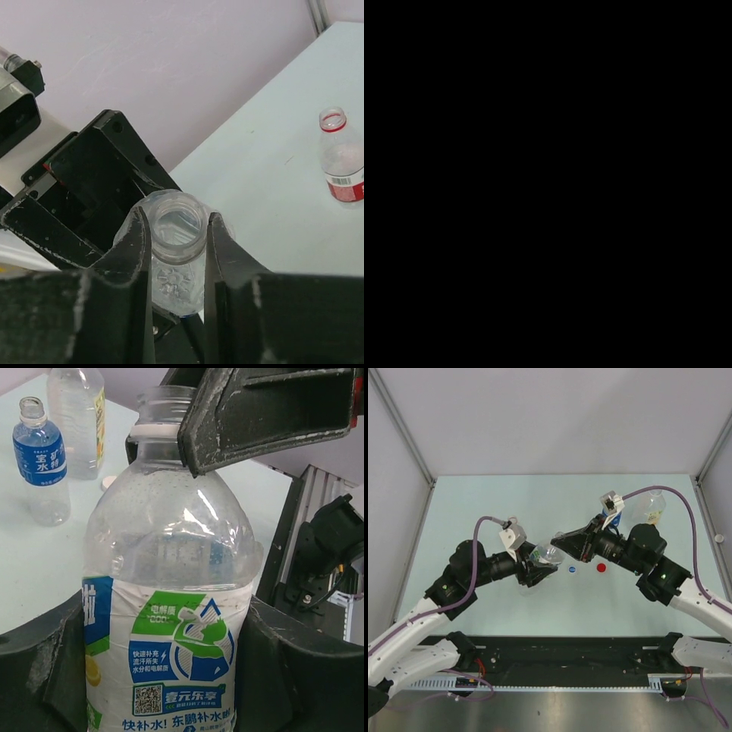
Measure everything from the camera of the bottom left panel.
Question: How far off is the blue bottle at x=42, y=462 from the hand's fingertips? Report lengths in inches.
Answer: 13.0

